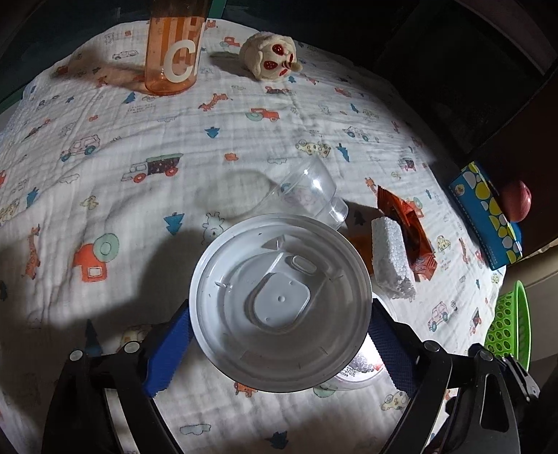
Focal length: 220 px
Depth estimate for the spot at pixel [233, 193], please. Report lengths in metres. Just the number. 0.186
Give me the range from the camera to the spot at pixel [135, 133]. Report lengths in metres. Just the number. 0.182
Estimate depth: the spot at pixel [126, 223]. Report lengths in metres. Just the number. 0.142
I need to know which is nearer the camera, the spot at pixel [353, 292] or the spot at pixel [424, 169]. spot at pixel [353, 292]
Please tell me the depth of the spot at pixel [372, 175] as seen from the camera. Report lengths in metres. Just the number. 0.270
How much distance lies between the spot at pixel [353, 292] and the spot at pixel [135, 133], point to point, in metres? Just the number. 0.242
